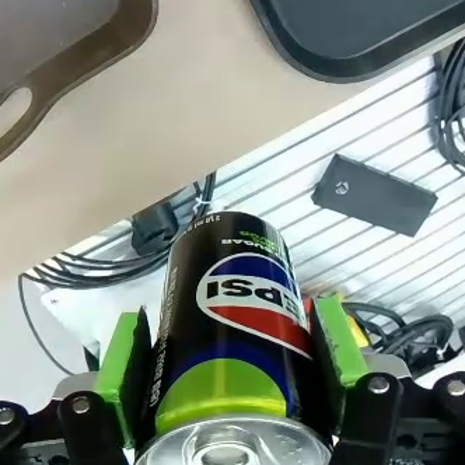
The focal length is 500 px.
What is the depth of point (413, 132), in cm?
54.2
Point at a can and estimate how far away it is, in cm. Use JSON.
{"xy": [236, 409], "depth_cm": 9.6}
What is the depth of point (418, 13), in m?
0.321
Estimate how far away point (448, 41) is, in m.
0.331
